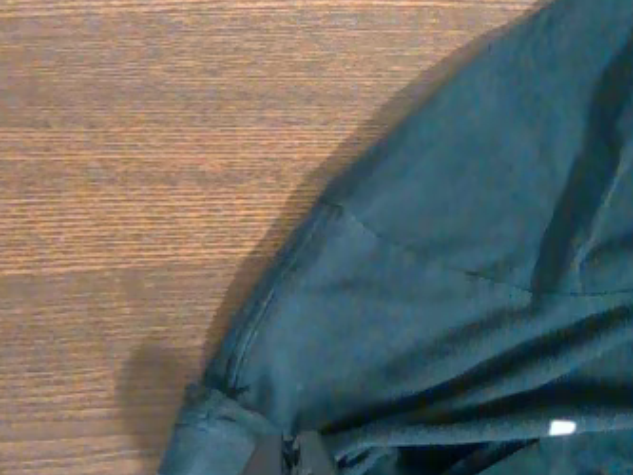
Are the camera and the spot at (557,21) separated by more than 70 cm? Nope
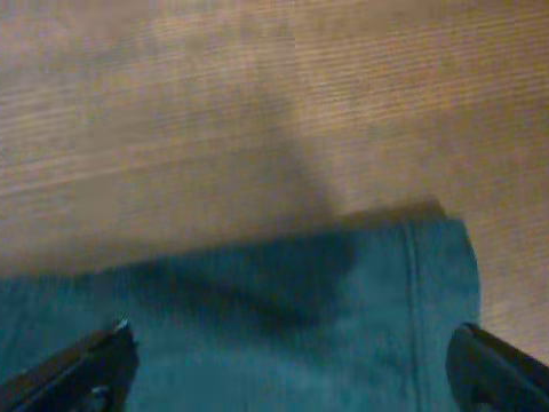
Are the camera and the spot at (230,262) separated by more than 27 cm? Nope
